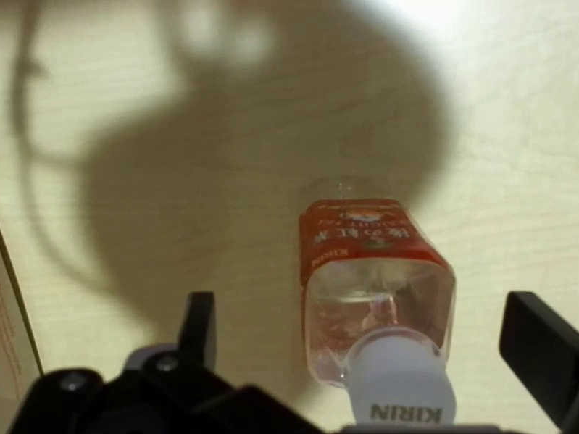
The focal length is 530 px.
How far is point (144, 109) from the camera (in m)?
0.342
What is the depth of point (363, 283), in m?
0.205
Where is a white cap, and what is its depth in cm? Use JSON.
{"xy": [396, 379], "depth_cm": 16.7}
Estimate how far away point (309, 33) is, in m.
0.321
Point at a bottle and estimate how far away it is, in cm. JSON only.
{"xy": [377, 274], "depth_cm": 20.5}
